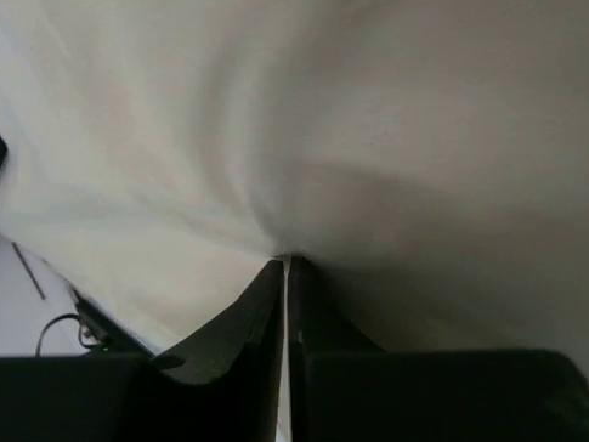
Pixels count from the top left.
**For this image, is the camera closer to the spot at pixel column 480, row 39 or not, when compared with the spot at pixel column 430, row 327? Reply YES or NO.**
YES.

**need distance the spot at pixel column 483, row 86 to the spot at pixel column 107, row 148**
Straight line: 14.8 centimetres.

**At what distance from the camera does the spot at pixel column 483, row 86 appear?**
About 8.2 centimetres.

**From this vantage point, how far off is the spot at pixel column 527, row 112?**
Looks like 7.9 centimetres.

